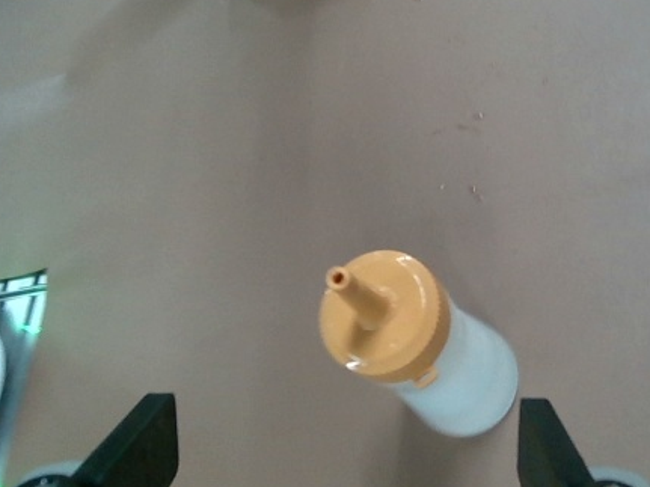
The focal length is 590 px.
- how far ahead along the gripper direction is the bottle at (x=392, y=326)
[A] 2 cm
[B] 4 cm
[C] 11 cm
[D] 7 cm
- D
- Determine whether the bottle at (x=392, y=326) is positioned to the right of the gripper in the frame.
[A] Yes
[B] No
- A
